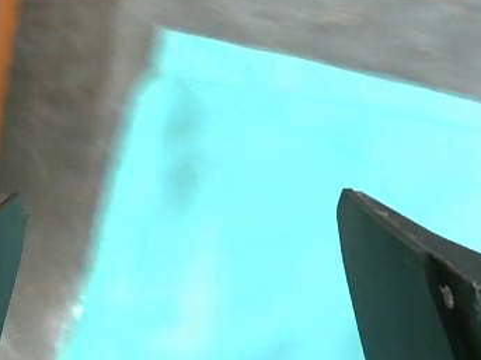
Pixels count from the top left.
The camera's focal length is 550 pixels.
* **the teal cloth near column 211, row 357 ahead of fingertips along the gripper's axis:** 11 millimeters
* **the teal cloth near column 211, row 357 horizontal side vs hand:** right
